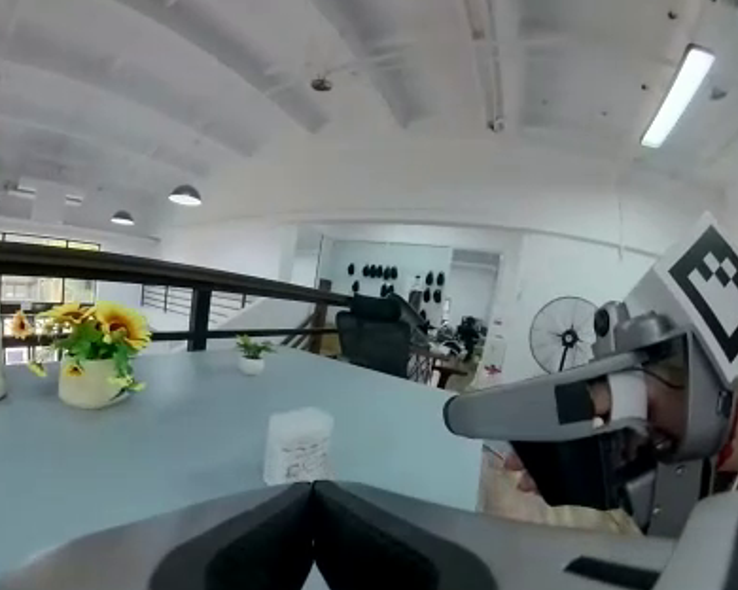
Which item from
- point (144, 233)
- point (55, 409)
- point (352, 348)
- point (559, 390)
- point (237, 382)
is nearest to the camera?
point (559, 390)

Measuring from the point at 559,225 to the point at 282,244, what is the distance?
3.709 metres

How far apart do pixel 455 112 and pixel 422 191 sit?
1.136 metres

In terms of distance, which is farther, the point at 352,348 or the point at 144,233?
the point at 144,233

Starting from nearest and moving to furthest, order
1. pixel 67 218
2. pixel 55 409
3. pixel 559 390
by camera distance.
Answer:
pixel 559 390
pixel 55 409
pixel 67 218

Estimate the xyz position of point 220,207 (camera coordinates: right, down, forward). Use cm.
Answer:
(-268.5, -174.2, 487.3)

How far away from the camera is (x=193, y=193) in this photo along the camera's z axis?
3.686 metres

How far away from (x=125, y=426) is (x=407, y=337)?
1.755 metres

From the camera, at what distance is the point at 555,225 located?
307.2cm

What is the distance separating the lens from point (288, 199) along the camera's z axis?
435.0 centimetres

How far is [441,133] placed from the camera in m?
3.671

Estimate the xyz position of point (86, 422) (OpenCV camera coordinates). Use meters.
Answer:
(-0.373, 0.159, 0.240)

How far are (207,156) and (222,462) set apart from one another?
552.5 cm

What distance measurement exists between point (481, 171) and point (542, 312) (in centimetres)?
179.2

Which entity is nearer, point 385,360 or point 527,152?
point 385,360

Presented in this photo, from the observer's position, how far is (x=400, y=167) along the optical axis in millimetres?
3796

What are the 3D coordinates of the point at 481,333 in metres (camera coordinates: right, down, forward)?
(1.900, 0.607, 4.773)

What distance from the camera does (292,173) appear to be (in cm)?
437.3

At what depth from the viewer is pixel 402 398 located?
2.296 feet

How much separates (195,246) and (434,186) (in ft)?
14.776

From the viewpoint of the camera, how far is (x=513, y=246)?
430.1cm

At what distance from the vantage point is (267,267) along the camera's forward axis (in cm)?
443.5
